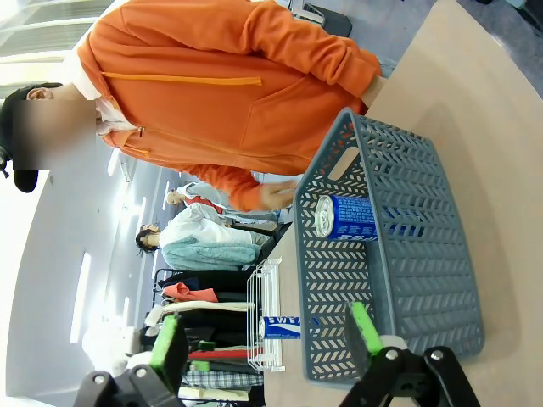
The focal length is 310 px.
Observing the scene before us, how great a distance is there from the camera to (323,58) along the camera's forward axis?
0.510 m

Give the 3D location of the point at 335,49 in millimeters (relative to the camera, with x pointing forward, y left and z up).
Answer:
(504, -126, 300)

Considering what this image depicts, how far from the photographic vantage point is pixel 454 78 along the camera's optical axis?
0.346 metres

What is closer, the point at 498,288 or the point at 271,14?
the point at 498,288

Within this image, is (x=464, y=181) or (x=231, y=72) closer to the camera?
(x=464, y=181)

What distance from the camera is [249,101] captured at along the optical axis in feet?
1.928

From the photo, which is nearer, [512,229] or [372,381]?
[372,381]

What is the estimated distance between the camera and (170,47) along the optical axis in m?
0.518

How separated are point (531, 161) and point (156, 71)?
605 millimetres

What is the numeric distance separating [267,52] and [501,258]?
496mm

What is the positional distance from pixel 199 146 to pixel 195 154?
0.041m

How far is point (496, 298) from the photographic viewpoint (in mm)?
257

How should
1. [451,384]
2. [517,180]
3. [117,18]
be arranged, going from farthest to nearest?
[117,18] → [517,180] → [451,384]

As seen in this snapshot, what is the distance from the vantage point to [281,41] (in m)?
0.495

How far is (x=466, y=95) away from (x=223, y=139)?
0.470 m

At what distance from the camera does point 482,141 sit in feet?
0.984

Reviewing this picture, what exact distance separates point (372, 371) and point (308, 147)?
608mm

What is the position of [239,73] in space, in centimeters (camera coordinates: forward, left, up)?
(55.0, 5.2, 26.7)

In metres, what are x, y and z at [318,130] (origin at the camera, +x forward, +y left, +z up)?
(0.639, -0.110, 0.177)

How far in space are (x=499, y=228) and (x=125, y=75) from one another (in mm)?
651

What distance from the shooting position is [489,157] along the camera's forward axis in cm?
29.0

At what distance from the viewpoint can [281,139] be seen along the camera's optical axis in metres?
0.637

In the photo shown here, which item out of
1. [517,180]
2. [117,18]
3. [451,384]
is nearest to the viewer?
[451,384]
